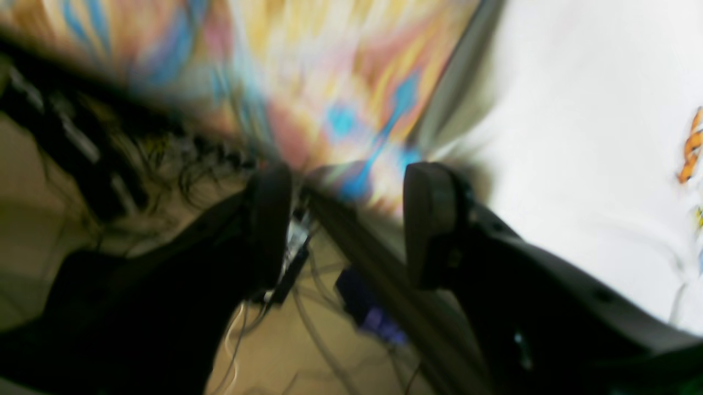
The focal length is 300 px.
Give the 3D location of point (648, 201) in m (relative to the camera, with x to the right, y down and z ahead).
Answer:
(0.264, 0.000, 0.267)

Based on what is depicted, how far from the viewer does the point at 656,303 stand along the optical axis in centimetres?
33.3

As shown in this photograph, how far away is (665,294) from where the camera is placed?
335 mm

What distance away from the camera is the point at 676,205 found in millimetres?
287

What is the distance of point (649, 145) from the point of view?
243 mm

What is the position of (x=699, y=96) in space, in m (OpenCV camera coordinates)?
(0.295, -0.090, 0.250)

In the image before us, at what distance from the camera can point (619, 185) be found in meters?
0.24

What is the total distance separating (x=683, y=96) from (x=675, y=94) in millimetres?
14

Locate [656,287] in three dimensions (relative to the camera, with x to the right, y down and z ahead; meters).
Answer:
(0.329, 0.095, 0.322)

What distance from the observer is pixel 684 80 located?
0.771ft

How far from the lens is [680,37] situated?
218 millimetres

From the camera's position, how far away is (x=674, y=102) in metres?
0.24

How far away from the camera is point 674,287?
0.34 metres
